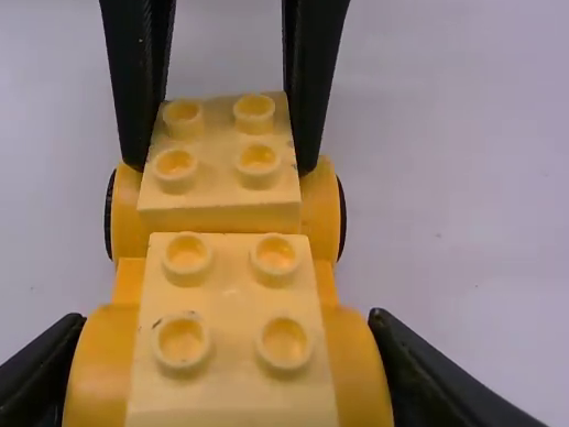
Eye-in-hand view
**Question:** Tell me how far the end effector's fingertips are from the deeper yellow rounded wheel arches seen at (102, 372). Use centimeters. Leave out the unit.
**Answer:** 3.2

